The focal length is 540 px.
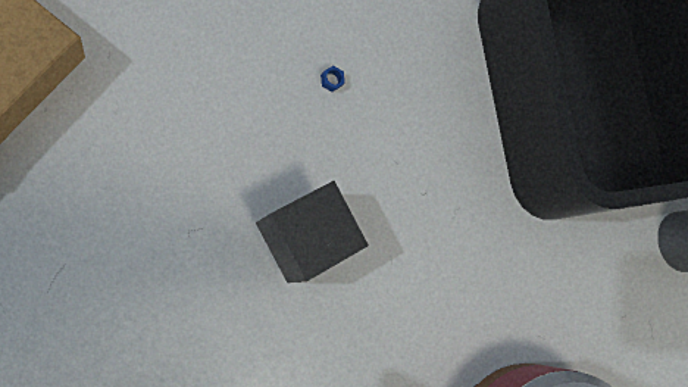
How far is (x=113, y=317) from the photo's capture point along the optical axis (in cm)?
20.4

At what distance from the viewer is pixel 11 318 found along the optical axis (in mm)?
191

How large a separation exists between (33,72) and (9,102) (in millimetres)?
14

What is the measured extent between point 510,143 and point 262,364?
0.160 m

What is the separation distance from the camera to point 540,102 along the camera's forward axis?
25.6cm

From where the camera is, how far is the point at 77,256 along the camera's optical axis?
0.203 metres

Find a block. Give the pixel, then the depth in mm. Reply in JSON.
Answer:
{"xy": [312, 234], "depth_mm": 208}

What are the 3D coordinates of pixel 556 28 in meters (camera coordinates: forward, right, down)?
(0.304, 0.112, -0.087)

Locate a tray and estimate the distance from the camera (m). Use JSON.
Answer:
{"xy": [613, 83], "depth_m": 0.312}

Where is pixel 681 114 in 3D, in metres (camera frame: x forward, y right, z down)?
(0.302, 0.175, -0.041)

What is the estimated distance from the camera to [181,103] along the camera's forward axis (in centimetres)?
22.9

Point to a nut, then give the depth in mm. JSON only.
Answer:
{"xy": [334, 72], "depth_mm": 254}

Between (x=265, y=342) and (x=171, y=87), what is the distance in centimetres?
11.5

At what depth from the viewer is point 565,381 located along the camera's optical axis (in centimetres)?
23.1

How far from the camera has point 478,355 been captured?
0.846 ft

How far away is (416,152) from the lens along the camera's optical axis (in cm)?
26.5
